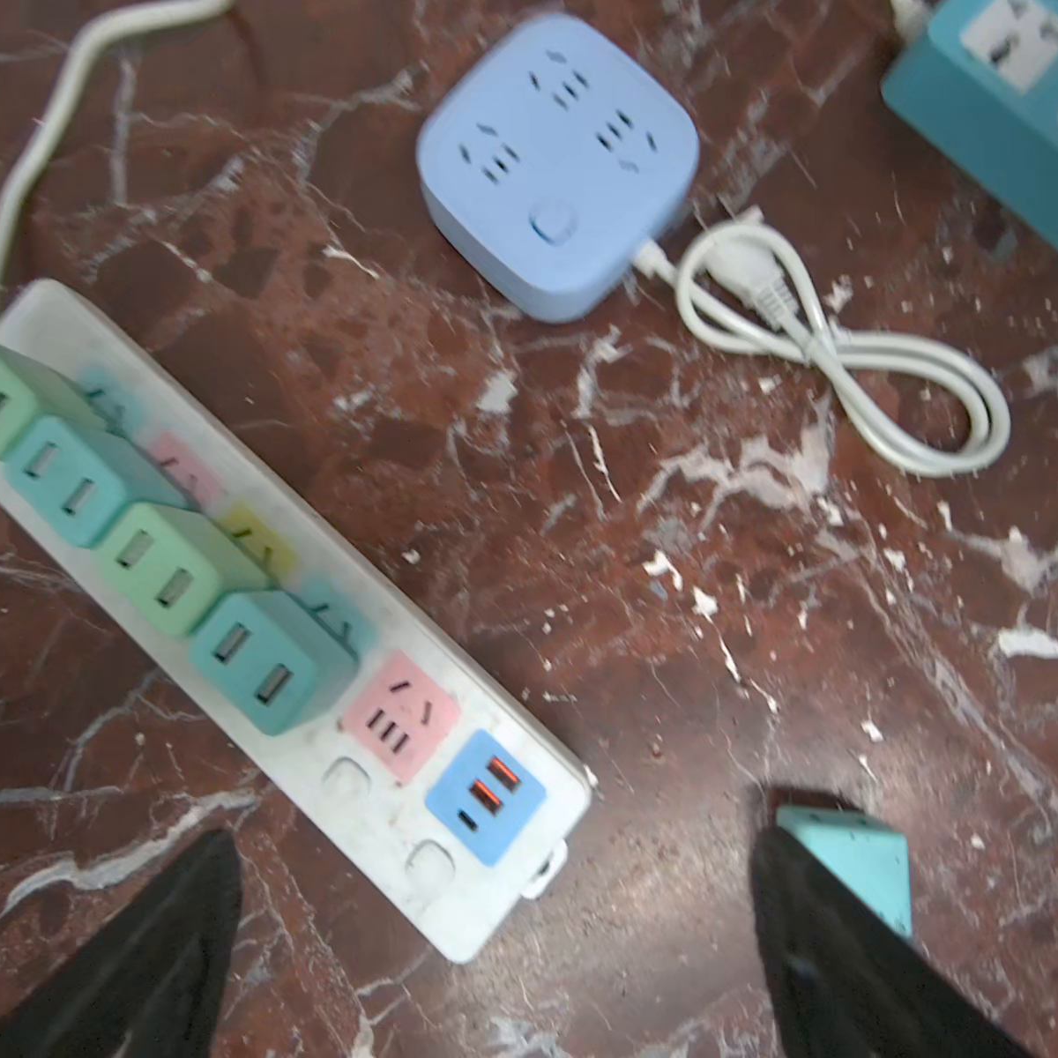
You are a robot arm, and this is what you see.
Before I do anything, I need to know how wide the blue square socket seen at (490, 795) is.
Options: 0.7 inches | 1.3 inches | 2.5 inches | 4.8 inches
1.3 inches

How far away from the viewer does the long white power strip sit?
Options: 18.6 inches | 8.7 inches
8.7 inches

